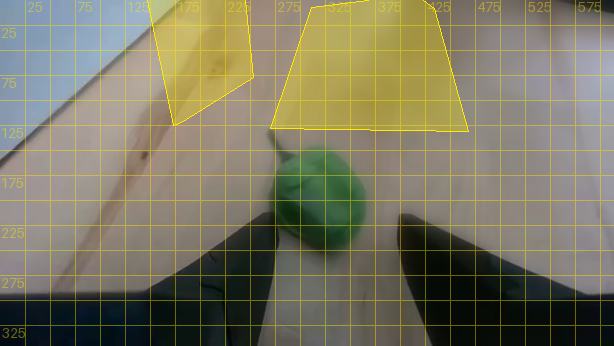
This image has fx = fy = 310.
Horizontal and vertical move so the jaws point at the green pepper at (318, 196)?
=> Left 7 mm; up 12 mm.
